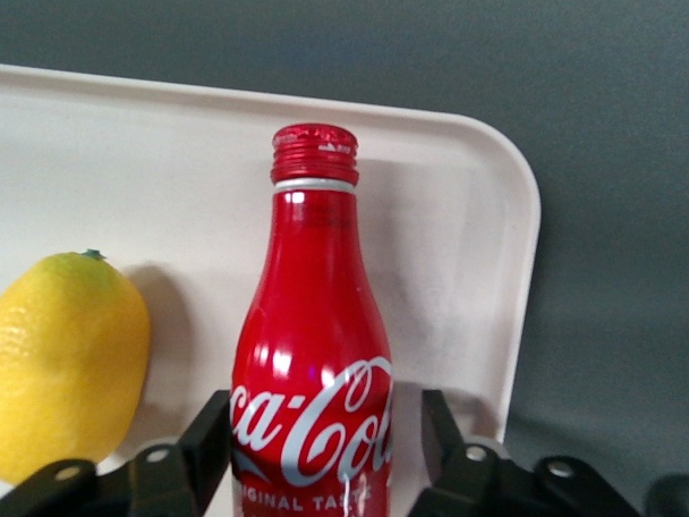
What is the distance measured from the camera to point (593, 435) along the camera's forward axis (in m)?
0.16

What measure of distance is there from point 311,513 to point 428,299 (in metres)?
0.09

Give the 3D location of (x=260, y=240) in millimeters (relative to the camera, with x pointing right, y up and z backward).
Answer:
(-35, 7, -183)

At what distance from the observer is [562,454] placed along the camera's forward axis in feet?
0.54

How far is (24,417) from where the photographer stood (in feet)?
0.42

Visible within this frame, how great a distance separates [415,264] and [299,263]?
6.0cm

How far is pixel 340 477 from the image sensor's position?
11.8 cm

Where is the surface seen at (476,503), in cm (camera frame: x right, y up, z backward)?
(2.4, -4.4, -7.8)

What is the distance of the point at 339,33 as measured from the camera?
184mm

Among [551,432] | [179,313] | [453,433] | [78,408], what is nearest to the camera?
[453,433]

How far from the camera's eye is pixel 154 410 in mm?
186

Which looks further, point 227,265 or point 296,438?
point 227,265

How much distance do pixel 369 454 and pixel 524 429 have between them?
0.08 m

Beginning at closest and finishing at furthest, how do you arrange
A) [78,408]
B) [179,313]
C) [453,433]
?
[453,433] < [78,408] < [179,313]

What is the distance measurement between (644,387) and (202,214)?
0.616 ft

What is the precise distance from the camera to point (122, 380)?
15.2 cm

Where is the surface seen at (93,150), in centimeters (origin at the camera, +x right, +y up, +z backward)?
(-11.4, 4.9, -19.8)

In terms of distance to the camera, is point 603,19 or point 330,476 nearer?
point 330,476

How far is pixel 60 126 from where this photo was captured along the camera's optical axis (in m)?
0.20

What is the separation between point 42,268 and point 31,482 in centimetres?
7.4

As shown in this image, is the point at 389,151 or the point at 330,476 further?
the point at 389,151

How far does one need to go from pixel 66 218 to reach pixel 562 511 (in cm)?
21.5

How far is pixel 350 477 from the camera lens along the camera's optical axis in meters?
0.12
